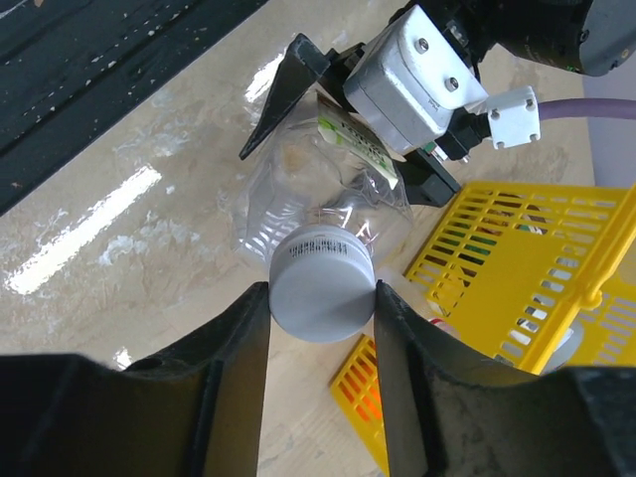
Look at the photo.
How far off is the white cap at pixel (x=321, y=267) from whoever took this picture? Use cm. 13.2 cm or so.
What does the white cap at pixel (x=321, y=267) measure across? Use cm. I'd put it at 3.7 cm.
